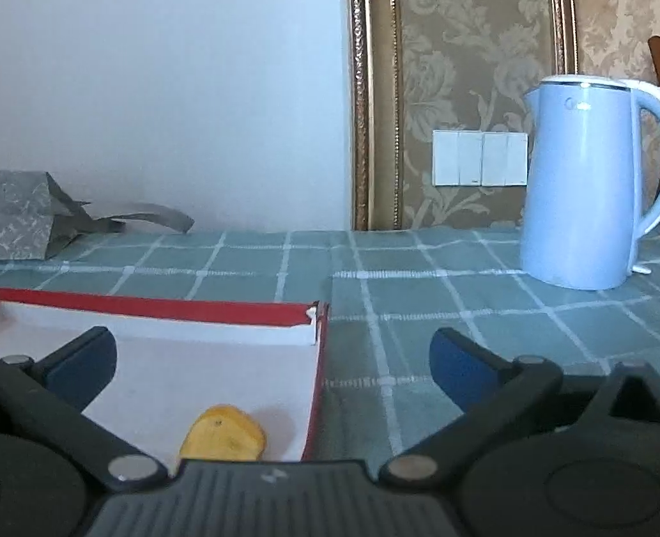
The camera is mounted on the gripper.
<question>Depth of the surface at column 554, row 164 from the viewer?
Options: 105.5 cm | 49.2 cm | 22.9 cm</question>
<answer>49.2 cm</answer>
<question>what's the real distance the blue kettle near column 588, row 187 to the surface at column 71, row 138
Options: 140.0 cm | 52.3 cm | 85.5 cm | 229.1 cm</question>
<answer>85.5 cm</answer>
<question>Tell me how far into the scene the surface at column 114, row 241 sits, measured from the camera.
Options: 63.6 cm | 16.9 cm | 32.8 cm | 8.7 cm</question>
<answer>63.6 cm</answer>
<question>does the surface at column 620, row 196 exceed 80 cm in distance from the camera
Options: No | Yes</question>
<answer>No</answer>
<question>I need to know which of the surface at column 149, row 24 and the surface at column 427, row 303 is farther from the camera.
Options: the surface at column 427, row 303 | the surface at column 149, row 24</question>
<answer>the surface at column 149, row 24</answer>
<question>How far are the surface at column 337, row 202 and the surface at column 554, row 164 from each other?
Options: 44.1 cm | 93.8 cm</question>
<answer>44.1 cm</answer>
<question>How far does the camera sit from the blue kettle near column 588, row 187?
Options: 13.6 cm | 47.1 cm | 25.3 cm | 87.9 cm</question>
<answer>47.1 cm</answer>
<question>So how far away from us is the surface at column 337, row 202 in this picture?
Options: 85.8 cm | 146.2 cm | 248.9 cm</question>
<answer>85.8 cm</answer>
